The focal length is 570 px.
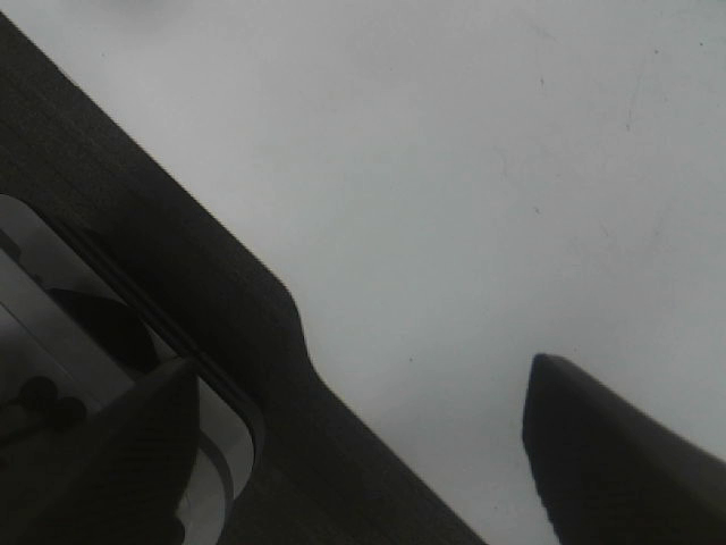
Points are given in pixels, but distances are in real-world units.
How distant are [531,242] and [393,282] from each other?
87 mm

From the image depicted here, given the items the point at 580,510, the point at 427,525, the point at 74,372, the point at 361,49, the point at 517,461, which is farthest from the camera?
the point at 427,525

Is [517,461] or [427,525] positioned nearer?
[517,461]

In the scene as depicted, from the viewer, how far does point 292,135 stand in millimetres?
347

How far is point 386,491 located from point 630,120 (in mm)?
869

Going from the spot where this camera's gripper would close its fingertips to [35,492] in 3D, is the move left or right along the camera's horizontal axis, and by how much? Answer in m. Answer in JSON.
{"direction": "left", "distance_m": 0.040}

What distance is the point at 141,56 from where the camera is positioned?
35.2 centimetres

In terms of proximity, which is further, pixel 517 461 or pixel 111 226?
pixel 111 226

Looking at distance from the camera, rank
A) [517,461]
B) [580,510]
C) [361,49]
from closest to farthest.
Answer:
[580,510], [517,461], [361,49]

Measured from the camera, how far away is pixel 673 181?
1.154 ft

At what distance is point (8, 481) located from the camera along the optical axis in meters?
0.07

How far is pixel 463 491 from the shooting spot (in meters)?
0.32

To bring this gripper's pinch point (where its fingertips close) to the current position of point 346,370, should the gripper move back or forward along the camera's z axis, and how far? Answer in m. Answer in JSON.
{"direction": "forward", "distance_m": 0.212}

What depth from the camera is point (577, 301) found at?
0.34 meters

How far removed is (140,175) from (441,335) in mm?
910

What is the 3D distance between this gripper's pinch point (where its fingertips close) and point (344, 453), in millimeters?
983

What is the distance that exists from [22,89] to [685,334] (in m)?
1.20

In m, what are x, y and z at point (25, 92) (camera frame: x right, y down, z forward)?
(-0.652, -0.306, 1.107)

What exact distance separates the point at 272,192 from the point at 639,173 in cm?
22.5

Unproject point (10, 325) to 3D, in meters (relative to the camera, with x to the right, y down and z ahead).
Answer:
(-0.312, 0.066, 0.507)

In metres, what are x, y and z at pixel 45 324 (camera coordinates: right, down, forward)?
(-0.290, 0.067, 0.523)

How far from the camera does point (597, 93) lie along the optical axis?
14.06 inches

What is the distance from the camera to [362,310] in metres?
0.34

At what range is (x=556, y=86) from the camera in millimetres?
357

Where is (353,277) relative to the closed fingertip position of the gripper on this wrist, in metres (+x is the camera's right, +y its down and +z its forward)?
(-0.006, -0.015, 0.218)

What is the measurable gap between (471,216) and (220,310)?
2.616 ft

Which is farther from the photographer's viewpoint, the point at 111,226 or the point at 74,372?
the point at 111,226
